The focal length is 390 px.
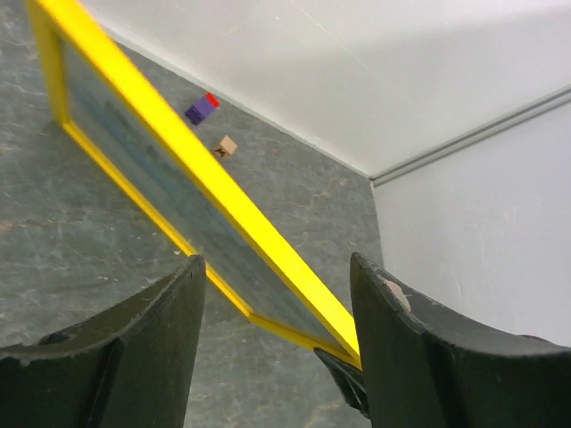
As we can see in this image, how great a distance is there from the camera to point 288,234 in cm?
80.0

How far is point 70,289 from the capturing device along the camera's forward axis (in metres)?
0.480

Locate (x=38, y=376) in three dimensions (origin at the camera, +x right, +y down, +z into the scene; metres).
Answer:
(-0.030, 0.020, 0.046)

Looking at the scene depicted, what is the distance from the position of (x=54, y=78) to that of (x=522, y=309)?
900 mm

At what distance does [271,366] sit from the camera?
66.0 centimetres

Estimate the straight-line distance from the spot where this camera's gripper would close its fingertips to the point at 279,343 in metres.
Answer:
0.580

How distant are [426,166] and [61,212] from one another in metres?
0.889

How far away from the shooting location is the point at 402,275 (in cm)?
101.6

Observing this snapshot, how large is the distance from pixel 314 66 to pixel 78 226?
20.74 inches

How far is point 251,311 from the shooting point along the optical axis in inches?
24.81

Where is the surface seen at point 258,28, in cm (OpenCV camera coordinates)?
(-4.9, -33.2, 68.5)

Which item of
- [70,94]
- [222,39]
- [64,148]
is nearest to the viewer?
[70,94]

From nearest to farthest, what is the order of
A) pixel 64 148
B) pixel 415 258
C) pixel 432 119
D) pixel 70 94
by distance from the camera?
pixel 70 94 < pixel 64 148 < pixel 432 119 < pixel 415 258

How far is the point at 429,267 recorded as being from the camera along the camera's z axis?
97.0 cm

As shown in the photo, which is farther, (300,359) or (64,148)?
(300,359)

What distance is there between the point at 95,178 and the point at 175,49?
0.310m

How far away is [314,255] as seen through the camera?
2.748ft

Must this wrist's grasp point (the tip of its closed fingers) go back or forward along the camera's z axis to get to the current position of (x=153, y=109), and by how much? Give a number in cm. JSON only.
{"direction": "forward", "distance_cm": 11.6}

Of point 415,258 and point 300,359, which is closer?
point 300,359

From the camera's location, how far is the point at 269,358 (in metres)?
0.662

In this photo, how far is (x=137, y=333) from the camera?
0.255 feet

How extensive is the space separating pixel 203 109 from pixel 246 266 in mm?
401

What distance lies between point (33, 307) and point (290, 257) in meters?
0.338

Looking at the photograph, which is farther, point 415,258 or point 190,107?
point 415,258

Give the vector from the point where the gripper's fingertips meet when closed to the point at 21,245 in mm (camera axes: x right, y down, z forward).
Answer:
(-315, 19, 309)

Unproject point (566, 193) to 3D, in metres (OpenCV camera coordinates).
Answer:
(0.585, -0.042, 0.800)

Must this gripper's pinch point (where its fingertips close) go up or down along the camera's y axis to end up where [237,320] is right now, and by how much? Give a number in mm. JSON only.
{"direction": "down", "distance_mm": 159}
